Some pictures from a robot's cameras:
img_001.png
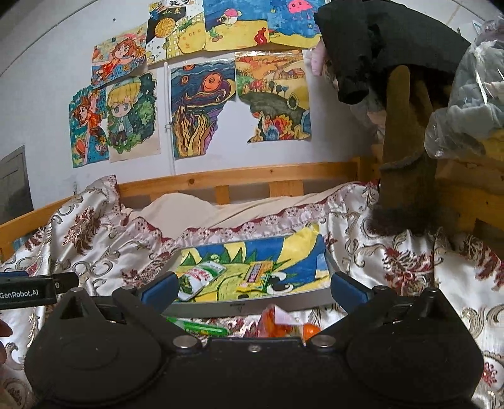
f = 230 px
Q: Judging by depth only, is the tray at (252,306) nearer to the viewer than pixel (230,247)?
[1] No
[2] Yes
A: 2
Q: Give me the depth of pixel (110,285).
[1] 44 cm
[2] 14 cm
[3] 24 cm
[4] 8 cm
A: 1
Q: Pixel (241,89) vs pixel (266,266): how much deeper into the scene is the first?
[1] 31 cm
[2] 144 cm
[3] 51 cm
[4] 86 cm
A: 1
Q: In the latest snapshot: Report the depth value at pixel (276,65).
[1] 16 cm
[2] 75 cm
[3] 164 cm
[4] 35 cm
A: 2
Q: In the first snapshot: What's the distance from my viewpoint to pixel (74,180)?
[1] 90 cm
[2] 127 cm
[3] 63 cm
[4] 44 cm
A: 1
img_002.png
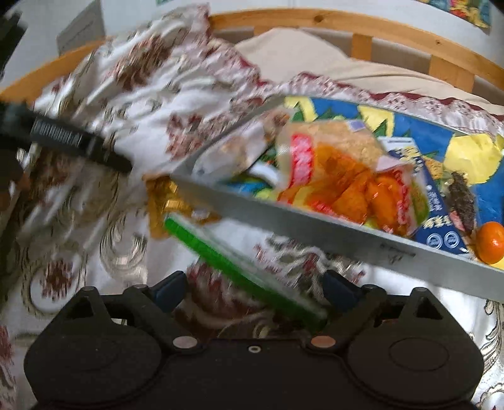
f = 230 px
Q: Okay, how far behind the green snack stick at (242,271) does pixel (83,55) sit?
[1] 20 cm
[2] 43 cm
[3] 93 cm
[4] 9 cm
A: 1
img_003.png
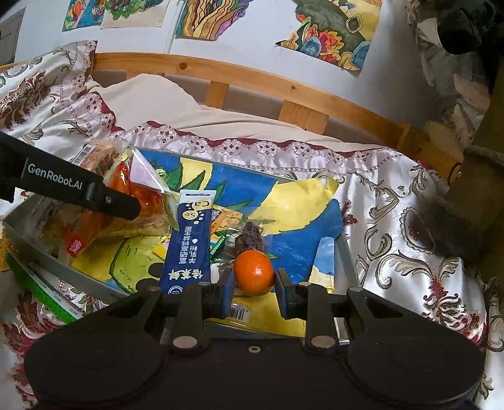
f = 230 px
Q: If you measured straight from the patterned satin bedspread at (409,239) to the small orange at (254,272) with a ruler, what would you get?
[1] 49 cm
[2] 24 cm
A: 2
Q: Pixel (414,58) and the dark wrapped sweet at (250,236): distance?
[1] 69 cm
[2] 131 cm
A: 1
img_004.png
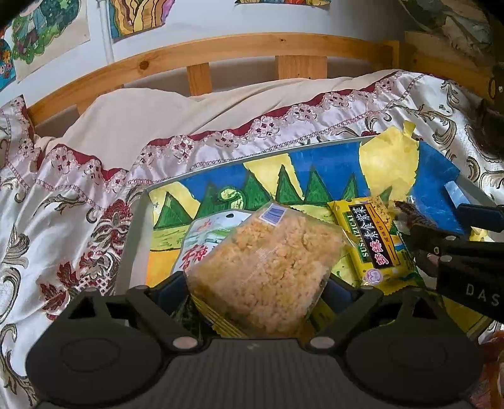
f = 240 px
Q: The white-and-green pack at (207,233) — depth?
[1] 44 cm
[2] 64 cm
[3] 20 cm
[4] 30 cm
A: 3
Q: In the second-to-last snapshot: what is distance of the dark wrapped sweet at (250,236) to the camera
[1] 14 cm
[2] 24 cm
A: 2
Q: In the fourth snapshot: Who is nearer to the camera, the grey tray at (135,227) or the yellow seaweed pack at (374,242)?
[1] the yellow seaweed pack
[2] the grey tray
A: 1
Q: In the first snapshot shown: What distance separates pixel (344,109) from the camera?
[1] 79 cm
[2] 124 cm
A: 1
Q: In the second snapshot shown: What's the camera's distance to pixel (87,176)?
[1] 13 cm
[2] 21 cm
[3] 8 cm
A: 2
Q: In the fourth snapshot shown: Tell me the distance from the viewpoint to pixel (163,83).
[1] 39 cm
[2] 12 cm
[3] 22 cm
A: 1
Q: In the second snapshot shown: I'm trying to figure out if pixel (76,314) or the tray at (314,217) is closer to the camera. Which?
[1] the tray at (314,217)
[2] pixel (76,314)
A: 2
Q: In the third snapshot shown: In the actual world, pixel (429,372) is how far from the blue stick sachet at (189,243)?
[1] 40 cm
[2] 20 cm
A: 2
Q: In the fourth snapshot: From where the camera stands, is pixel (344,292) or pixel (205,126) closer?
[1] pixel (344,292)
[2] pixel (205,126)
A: 1
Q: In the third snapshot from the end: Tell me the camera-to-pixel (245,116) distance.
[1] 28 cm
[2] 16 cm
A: 1
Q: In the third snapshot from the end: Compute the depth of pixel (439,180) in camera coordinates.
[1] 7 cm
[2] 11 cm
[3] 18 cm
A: 3
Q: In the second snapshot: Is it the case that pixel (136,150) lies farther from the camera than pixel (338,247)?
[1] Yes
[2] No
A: 1
